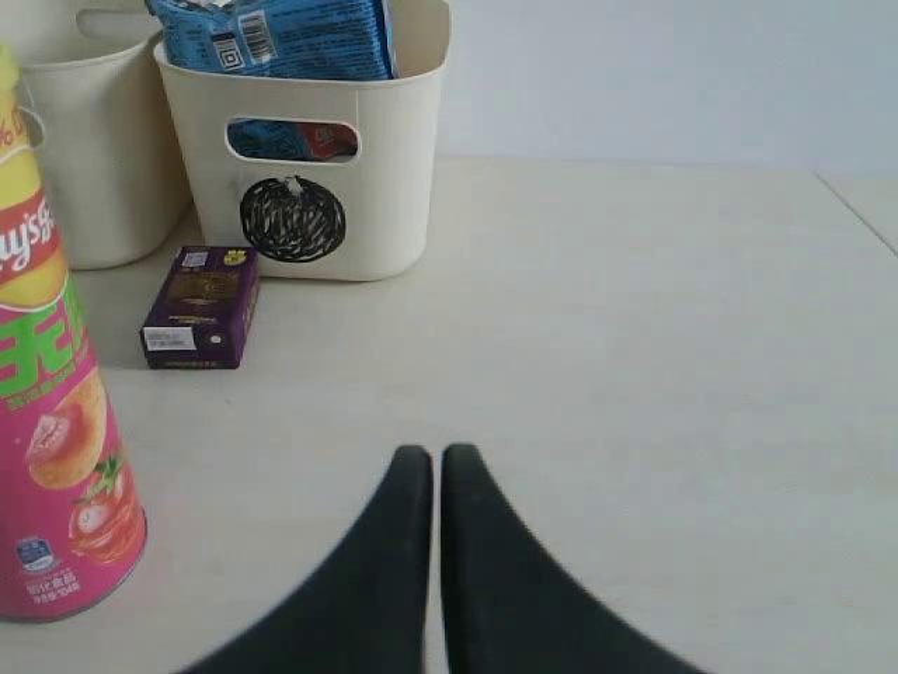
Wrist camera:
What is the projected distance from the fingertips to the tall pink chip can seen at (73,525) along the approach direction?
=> 10.9 centimeters
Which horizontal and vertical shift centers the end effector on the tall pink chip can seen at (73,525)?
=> left 13.3 centimeters, down 9.0 centimeters
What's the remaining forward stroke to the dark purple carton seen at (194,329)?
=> 25.4 centimeters
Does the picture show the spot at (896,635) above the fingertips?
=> no
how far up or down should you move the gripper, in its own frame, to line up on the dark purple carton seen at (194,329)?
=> down 7.3 centimeters
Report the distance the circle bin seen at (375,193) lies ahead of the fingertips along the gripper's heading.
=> 32.8 centimeters
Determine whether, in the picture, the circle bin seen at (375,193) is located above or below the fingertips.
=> above
